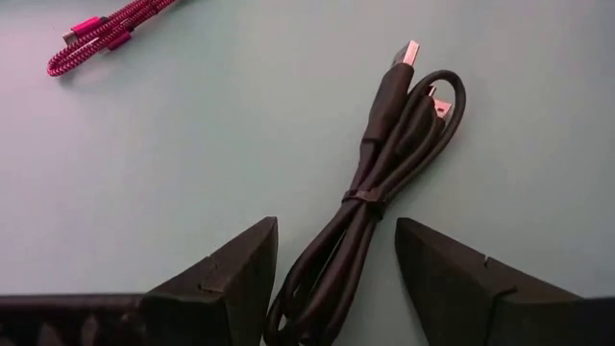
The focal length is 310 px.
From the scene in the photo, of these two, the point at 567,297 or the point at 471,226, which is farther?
the point at 471,226

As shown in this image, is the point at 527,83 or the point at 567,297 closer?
the point at 567,297

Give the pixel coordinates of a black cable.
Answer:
(370, 208)

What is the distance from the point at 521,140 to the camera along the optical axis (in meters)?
0.130

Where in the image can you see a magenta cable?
[101, 31]

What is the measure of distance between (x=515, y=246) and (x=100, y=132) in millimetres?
196

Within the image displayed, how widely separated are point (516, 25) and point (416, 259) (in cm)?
16.1

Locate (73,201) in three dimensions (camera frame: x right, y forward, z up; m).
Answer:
(-0.107, 0.139, -0.011)

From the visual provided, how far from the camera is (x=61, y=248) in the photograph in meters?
0.126

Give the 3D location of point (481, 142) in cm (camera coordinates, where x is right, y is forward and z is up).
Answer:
(7.3, 13.1, 1.4)

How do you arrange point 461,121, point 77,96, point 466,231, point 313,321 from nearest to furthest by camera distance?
point 313,321 → point 466,231 → point 461,121 → point 77,96

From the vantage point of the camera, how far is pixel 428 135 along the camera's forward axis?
12.0 cm

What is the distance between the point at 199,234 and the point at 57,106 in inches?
5.30

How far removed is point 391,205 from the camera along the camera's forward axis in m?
0.120

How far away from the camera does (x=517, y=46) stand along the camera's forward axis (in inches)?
6.43

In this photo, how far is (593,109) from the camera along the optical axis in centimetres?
13.5

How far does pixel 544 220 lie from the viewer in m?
0.110

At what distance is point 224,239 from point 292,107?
7.4 centimetres

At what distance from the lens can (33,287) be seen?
11.8 centimetres
